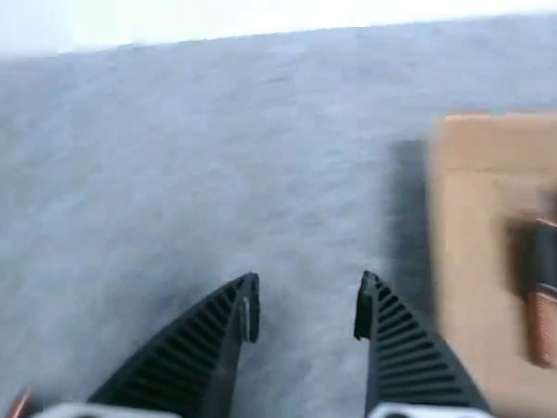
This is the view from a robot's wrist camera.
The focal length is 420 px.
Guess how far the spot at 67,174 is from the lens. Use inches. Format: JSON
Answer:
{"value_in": 12.3}
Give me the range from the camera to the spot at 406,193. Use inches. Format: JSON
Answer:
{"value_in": 9.7}
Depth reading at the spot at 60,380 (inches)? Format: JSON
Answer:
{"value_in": 8.4}
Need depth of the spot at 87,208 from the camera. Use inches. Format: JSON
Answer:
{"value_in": 11.3}
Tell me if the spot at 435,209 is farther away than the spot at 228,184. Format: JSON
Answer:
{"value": false}
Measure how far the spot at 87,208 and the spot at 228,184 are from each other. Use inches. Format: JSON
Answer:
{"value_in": 3.8}
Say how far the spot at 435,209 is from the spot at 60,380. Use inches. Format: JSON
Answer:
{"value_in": 7.9}
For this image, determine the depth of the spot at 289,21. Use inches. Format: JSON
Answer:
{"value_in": 14.5}
